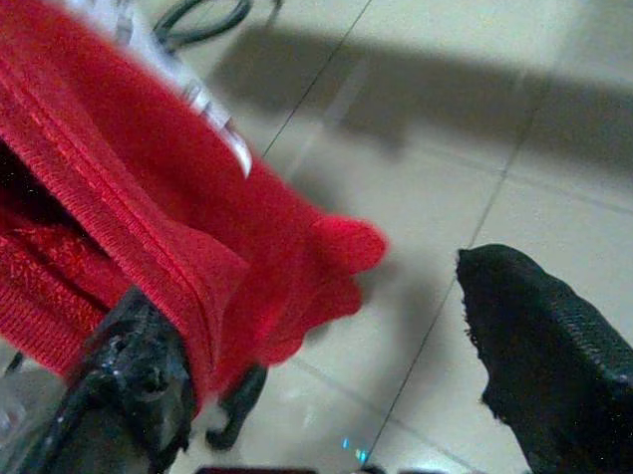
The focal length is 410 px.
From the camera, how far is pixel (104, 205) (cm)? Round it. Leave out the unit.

7

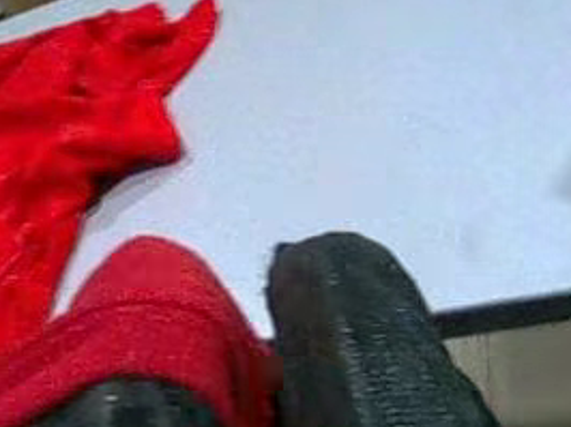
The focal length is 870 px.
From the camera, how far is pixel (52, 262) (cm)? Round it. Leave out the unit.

51

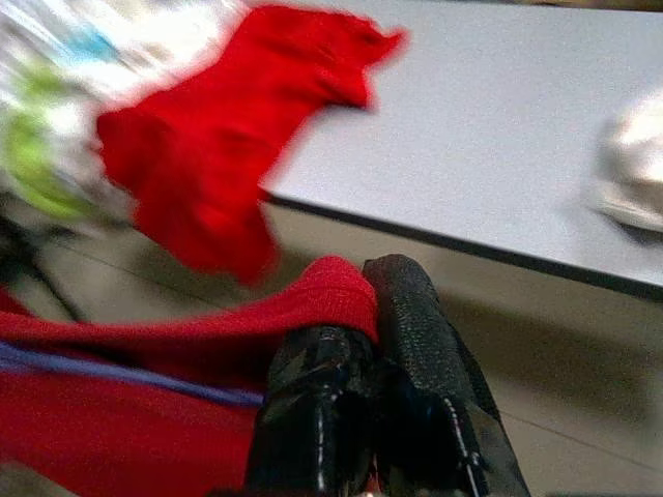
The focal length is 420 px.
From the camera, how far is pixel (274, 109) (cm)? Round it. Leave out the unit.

49

